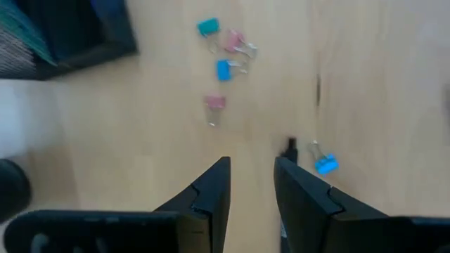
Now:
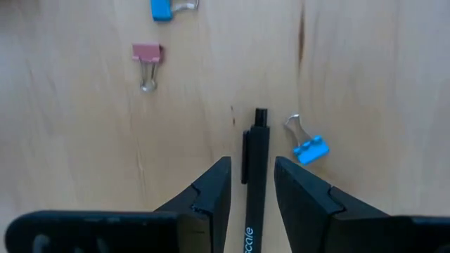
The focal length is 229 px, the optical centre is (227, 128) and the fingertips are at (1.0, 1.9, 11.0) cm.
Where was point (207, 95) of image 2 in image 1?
[254, 129]
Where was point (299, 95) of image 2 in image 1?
[317, 129]
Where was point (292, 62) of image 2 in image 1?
[312, 107]
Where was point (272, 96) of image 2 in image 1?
[299, 129]
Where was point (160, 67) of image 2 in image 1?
[223, 110]
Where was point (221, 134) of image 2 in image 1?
[263, 155]
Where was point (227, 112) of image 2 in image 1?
[268, 140]
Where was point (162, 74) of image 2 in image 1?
[224, 115]
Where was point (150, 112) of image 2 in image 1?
[215, 140]
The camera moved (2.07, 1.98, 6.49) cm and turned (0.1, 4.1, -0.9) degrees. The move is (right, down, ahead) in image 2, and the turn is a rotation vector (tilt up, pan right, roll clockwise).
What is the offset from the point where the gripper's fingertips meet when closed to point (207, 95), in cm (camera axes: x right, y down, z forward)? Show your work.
In image 1: (254, 129)
Lens distortion: small
Without the rotation = (254, 129) rotated by (-0.1, -4.1, 0.9) degrees = (237, 130)
Shift in y = 130 − 95 = 35 px
Pixels from centre = 130 − 128 = 2 px
Depth = (focal length × move down − pixels from centre × move ahead) ÷ shift = (229 × 1.98 − 2 × 6.49) ÷ 35 = (453.42 − 12.98) ÷ 35 = 440.44 ÷ 35 = 12.6 cm
Right of the camera = (x − centre x) × depth ÷ focal length = (207 − 227) × 12.6 ÷ 229 = -1.1 cm
Down from the camera = (y − centre y) × depth ÷ focal length = (95 − 128) × 12.6 ÷ 229 = -1.8 cm
Offset = (right, down, depth) − fingertips = (-1.1, -1.8, 12.6) − (1.0, 1.9, 11.0) = (-2.1, -3.7, 1.6) cm
Would closing now pinch that exact spot? no
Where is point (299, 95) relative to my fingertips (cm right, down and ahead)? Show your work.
In image 1: (317, 129)
Lens distortion: small
Without the rotation = (317, 129) rotated by (-0.1, -4.1, 0.9) degrees = (299, 131)
Shift in y = 131 − 95 = 36 px
Pixels from centre = 131 − 128 = 3 px
Depth = (focal length × move down − pixels from centre × move ahead) ÷ shift = (229 × 1.98 − 3 × 6.49) ÷ 36 = (453.42 − 19.47) ÷ 36 = 433.95 ÷ 36 = 12.1 cm
Right of the camera = (x − centre x) × depth ÷ focal length = (299 − 227) × 12.1 ÷ 229 = 3.8 cm
Down from the camera = (y − centre y) × depth ÷ focal length = (95 − 128) × 12.1 ÷ 229 = -1.7 cm
Offset = (right, down, depth) − fingertips = (3.8, -1.7, 12.1) − (1.0, 1.9, 11.0) = (2.8, -3.6, 1.1) cm
Would closing now pinch that exact spot? no
